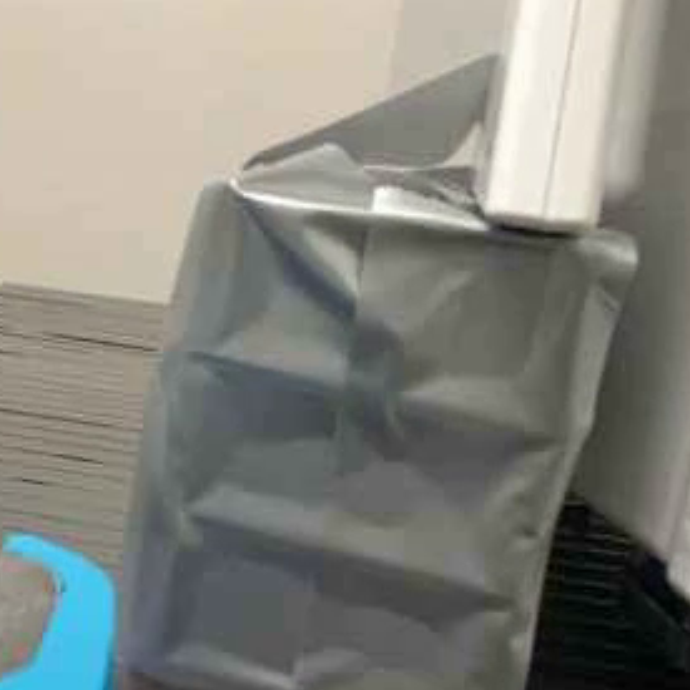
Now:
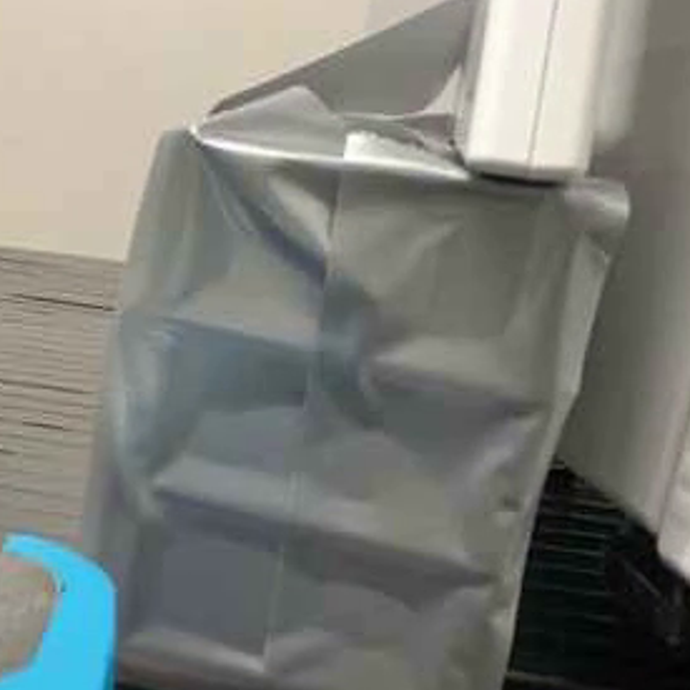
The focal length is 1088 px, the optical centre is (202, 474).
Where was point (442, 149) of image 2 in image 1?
[464, 201]
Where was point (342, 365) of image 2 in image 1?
[369, 400]
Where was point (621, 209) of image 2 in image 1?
[629, 258]
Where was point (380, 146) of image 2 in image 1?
[405, 200]
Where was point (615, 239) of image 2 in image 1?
[624, 286]
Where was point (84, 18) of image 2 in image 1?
[114, 68]
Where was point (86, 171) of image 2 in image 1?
[115, 214]
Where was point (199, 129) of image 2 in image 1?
[239, 182]
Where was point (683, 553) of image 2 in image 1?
out of view
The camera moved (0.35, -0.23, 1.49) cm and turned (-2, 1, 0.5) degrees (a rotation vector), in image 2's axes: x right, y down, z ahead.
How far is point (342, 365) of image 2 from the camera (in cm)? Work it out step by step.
In image 1: (369, 400)
Lens distortion: small
Without the rotation = (369, 400) rotated by (2, -1, -0.5) degrees = (349, 361)
Shift in x = 349 - 342 = 7 px, too small to triangulate
Depth by eye ≈ 20.5 cm
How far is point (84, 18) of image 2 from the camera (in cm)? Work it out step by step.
In image 1: (114, 68)
Lens distortion: small
Without the rotation = (114, 68) rotated by (2, -1, -0.5) degrees = (90, 24)
Shift in x = 90 - 84 = 6 px, too small to triangulate
Depth by eye ≈ 82.0 cm
